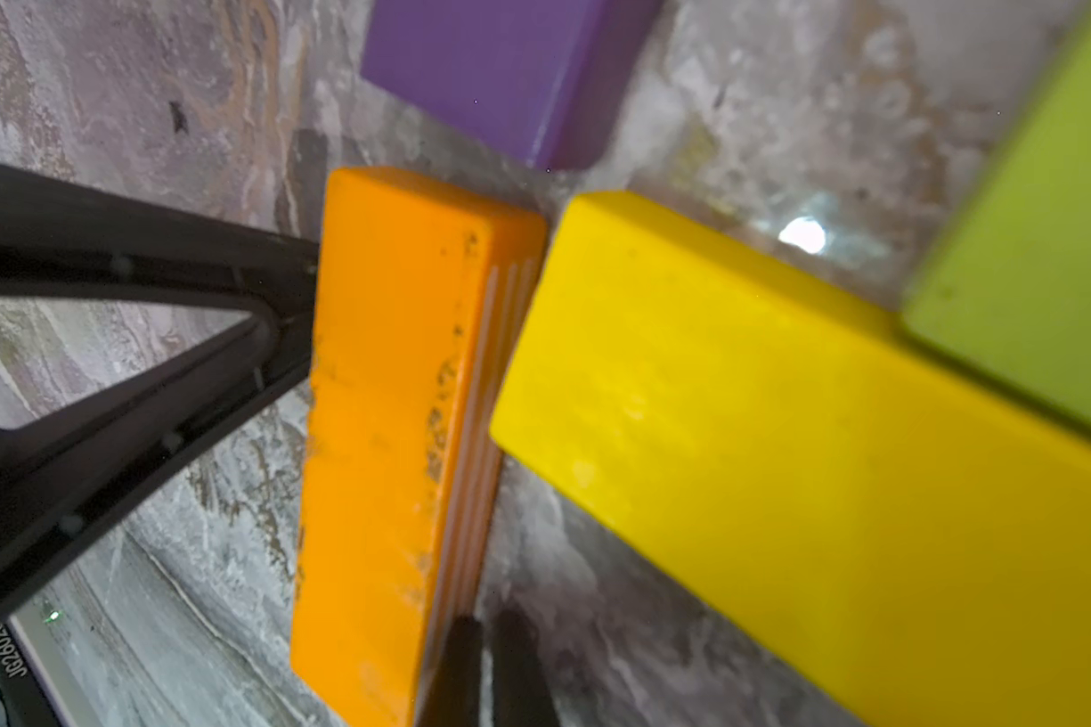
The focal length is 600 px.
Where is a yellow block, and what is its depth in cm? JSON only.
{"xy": [1041, 614], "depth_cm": 4.6}
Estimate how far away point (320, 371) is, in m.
0.090
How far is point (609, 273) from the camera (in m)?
0.061
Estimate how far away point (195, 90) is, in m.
0.120
